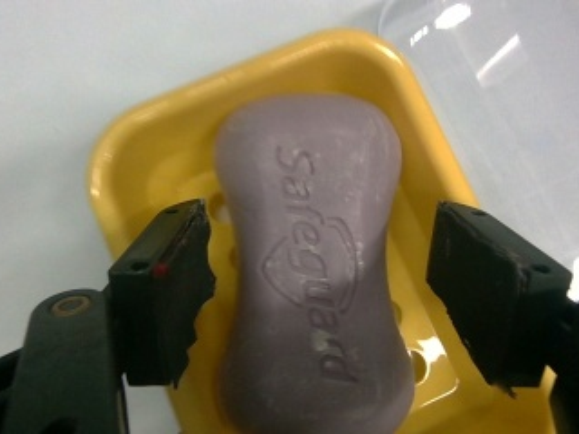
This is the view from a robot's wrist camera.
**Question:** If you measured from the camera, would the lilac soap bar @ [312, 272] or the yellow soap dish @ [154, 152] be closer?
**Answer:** The lilac soap bar is in front.

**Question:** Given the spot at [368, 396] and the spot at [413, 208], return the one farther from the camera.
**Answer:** That's the spot at [413, 208].

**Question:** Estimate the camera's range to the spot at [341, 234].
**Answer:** About 8.4 centimeters.

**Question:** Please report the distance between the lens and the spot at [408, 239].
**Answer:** The depth is 12.3 centimeters.

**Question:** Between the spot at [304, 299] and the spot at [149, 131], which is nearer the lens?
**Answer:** The spot at [304, 299], it seems.

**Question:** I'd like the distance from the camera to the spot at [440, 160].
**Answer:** The depth is 10.5 centimeters.

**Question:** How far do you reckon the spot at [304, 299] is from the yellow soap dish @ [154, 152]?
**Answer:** I'd say 6.3 centimeters.

